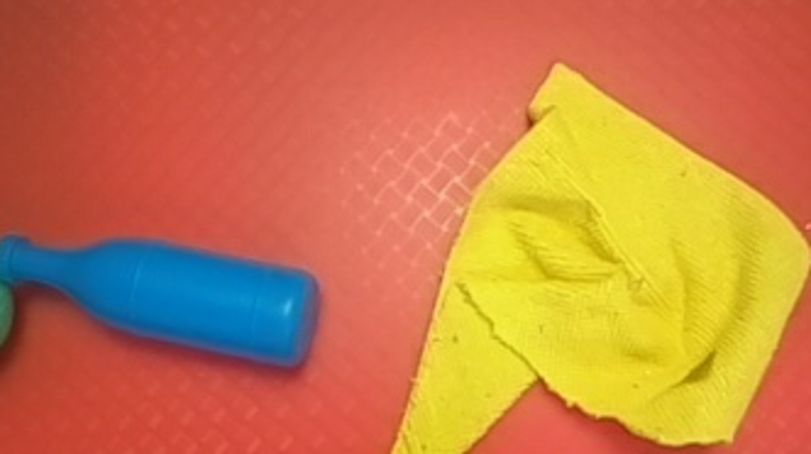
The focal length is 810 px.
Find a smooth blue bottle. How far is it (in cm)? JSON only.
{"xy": [230, 306], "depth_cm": 25.3}
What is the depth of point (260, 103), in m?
0.288
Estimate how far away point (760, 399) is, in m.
0.285
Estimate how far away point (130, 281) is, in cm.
25.3
